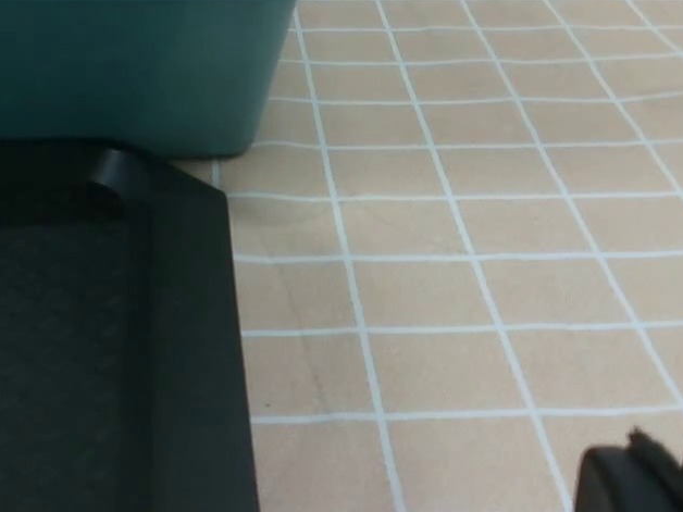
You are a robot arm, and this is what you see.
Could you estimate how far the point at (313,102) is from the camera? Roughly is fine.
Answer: That's 45 cm.
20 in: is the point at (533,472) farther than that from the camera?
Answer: no
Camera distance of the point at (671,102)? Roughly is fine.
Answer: The camera is 48 cm from the point at (671,102).
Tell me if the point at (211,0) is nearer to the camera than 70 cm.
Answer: yes
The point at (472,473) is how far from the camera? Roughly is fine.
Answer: 28 cm or so.
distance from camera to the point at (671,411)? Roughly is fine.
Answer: 31 cm.
